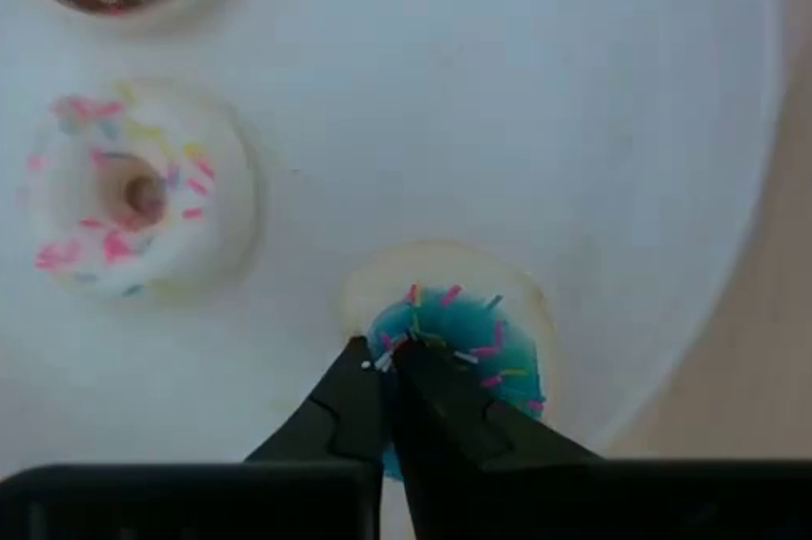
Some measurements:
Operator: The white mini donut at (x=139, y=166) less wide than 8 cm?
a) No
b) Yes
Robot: b
